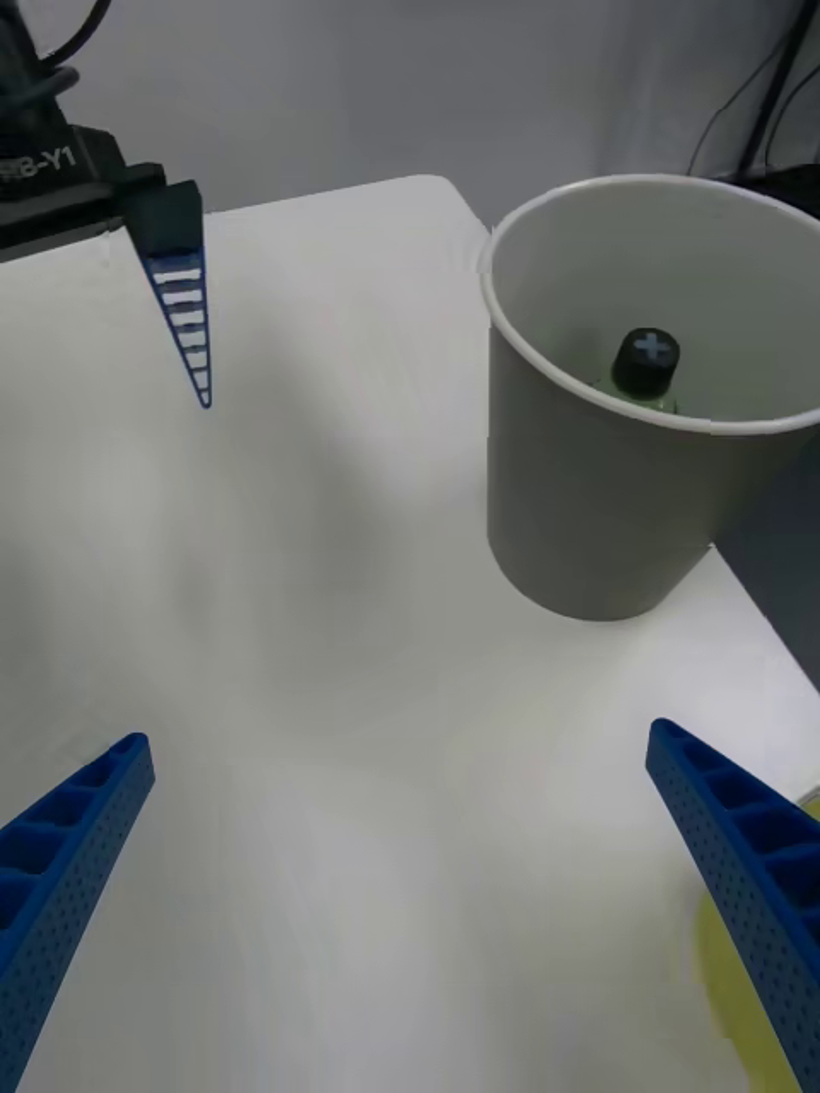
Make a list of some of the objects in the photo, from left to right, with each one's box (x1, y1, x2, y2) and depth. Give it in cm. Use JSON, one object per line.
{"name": "gray trash bin", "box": [482, 176, 820, 620], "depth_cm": 36.7}
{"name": "bottle with black cap", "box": [593, 328, 680, 413], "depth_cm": 34.0}
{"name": "yellow round object", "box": [695, 798, 820, 1093], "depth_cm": 34.9}

